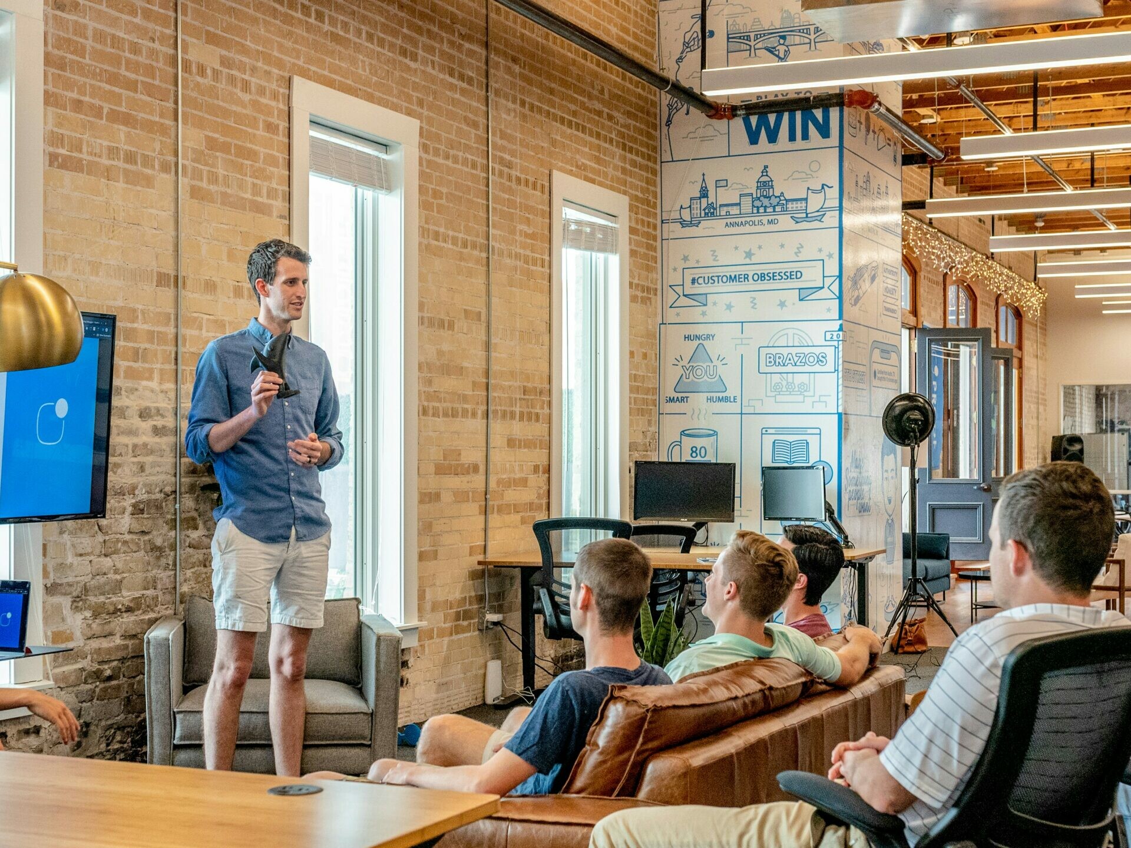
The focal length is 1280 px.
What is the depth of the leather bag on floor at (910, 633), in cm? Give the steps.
Endpoints: (910, 619), (910, 653)
Actual span ≈ 24.0 cm
Apparent span = 653 - 619 = 34 px
Depth = focal length * actual span / apparent span = 1280 * 24.0 / 34 = 903.5 cm
